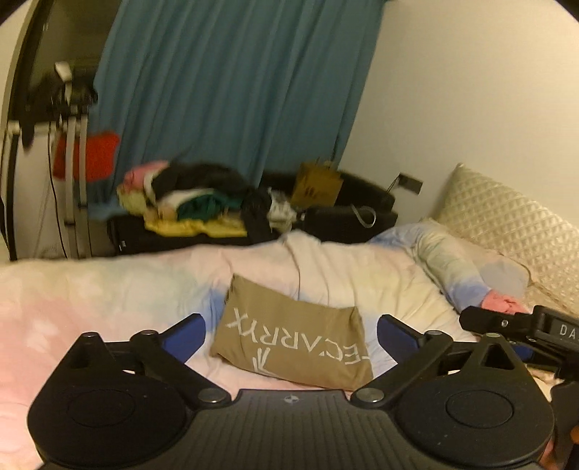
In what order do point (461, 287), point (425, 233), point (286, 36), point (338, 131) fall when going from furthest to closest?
point (338, 131) > point (286, 36) > point (425, 233) > point (461, 287)

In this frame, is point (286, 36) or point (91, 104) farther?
point (286, 36)

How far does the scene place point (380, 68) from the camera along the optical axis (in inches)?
62.54

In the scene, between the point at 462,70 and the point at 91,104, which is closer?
the point at 91,104

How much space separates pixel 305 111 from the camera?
168.6 centimetres

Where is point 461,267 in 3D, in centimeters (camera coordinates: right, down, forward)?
(59.8, 4.4, 84.9)

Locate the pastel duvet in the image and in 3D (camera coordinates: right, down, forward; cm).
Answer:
[90, 300], at (-38.7, 8.7, 41.3)

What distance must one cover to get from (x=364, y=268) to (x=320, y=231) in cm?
53.2

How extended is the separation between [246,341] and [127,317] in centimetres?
22.2

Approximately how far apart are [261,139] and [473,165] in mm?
1298

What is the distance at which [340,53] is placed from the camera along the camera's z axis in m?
1.538

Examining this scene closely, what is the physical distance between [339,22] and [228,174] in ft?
4.687

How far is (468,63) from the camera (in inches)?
43.08

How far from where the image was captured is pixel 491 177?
1178 mm

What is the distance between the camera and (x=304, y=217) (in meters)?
1.270

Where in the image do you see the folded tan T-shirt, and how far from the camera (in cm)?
[289, 340], 44.4 cm

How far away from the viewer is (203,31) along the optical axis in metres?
1.073

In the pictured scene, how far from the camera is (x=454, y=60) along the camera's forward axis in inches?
45.64

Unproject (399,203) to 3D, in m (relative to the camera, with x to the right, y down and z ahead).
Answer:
(0.694, -0.341, 1.687)
